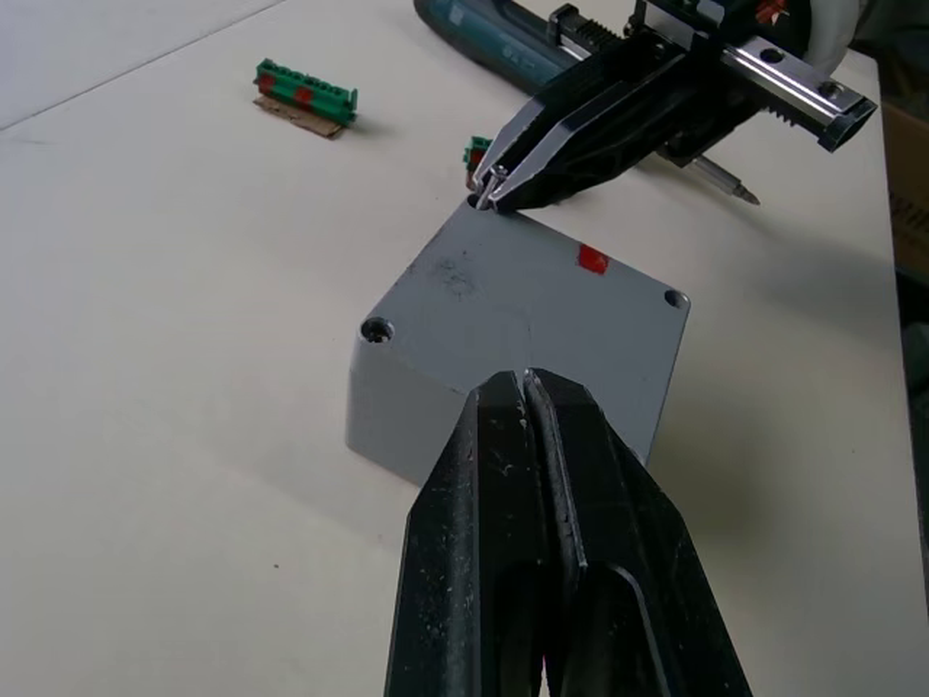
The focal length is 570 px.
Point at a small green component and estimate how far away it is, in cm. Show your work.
Location: (282, 83)
Edge pixels: (255, 74), (355, 110)
Span in the image = sqrt((355 - 255)^2 + (110 - 74)^2) = 106 px
Actual span ≈ 4.9 cm
Distance = focal length * actual span / span in the image = 570 * 4.9 / 106 = 26.3 cm
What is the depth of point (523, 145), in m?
0.173
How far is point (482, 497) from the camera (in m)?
0.063
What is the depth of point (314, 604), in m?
0.153
